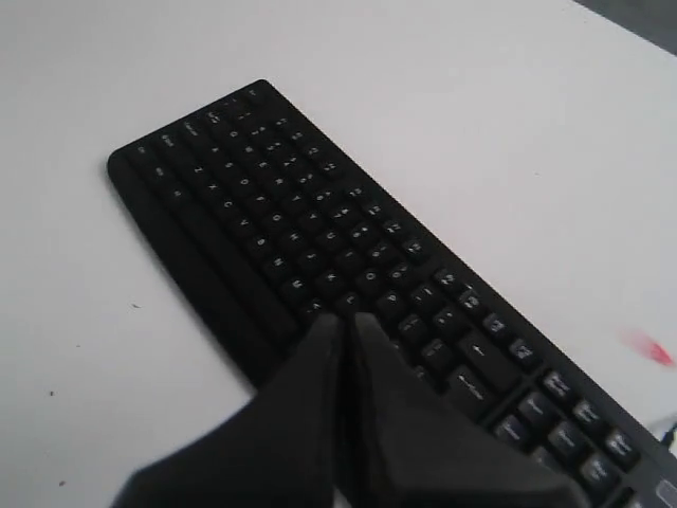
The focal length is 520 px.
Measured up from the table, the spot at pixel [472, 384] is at 2 cm.
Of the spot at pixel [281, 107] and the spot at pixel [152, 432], the spot at pixel [281, 107] is higher.
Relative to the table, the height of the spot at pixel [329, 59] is 0 cm.
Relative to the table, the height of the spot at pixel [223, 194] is 2 cm.
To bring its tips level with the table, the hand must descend 18 cm.
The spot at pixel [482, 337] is 2 cm above the table.
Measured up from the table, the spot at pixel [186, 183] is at 2 cm.
